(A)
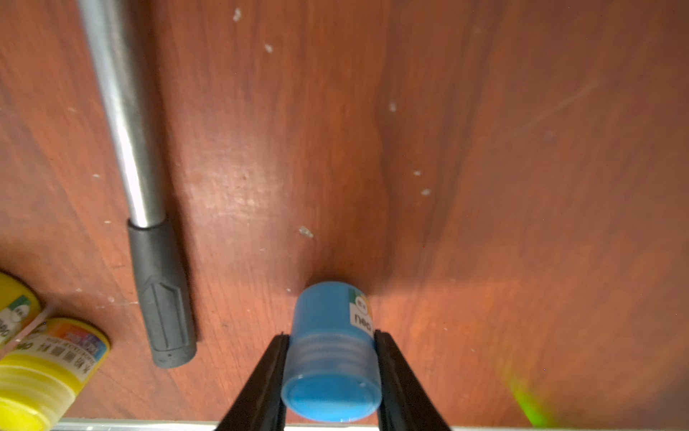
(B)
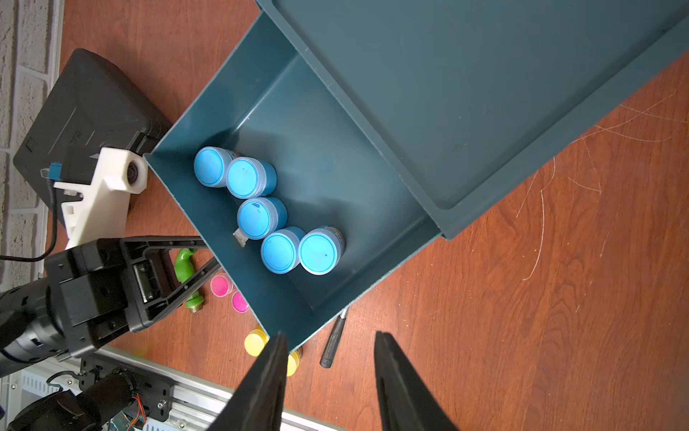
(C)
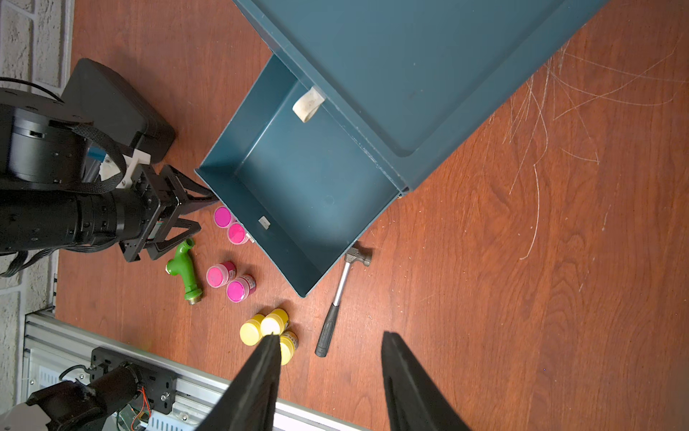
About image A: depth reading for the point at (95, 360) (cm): 11.8
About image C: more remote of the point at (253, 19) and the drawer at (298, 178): drawer at (298, 178)
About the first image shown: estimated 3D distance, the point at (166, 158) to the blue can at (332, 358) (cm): 7.8
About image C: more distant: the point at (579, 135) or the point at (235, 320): point at (235, 320)
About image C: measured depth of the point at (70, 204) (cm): 23.9
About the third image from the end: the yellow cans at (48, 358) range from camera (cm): 10.4
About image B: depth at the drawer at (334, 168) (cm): 24.1
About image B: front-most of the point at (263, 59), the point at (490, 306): point at (263, 59)
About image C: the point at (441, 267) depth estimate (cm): 33.4
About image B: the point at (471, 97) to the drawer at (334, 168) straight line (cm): 13.3
